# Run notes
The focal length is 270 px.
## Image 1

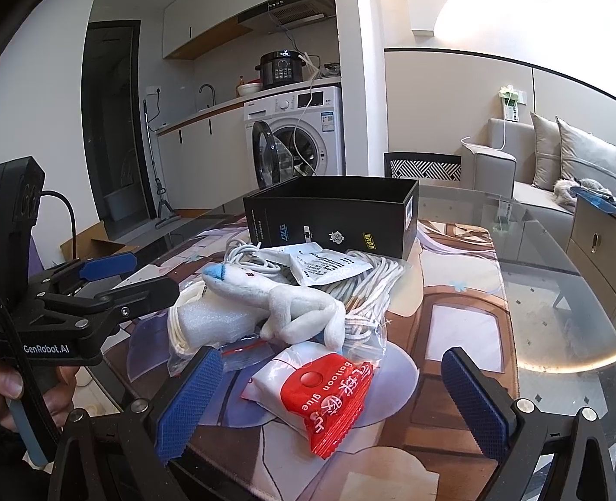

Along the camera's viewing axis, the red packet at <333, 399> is 11 cm out.
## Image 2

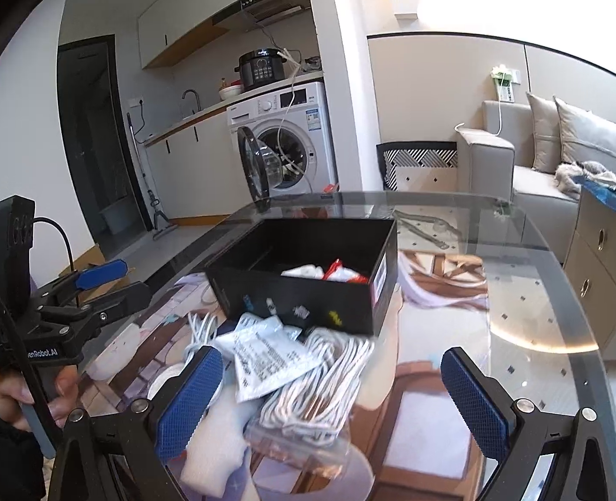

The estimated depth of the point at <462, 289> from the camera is 26 cm.
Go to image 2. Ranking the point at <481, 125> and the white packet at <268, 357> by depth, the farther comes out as the point at <481, 125>.
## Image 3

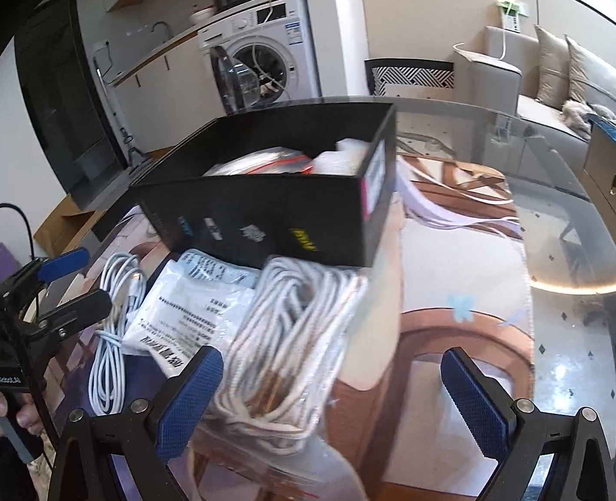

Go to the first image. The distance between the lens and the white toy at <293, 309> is 15 cm.
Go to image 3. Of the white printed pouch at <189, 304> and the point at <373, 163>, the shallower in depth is the point at <373, 163>.
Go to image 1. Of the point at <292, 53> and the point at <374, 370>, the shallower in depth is the point at <374, 370>.
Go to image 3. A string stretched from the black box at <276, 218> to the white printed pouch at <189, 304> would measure 7 cm.
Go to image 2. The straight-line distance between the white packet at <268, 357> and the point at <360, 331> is 8 cm.
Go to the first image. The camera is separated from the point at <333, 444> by 10 cm.
